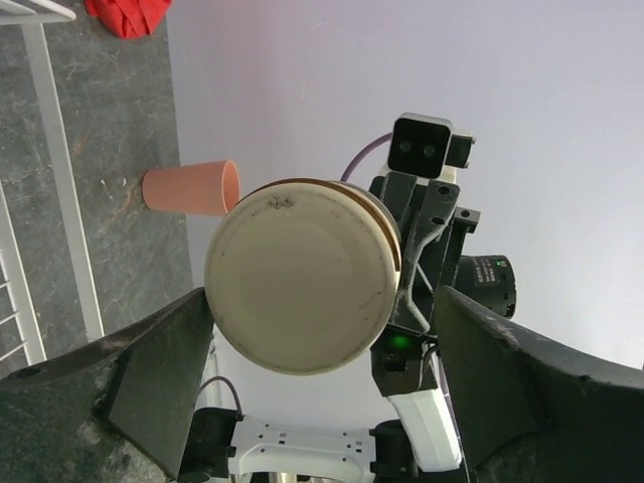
Compute the lateral displacement of the dish rack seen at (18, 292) from the center of the fingertips.
25 centimetres to the left, approximately.
How far from the camera would you say the dish rack is?
The depth is 32 centimetres.
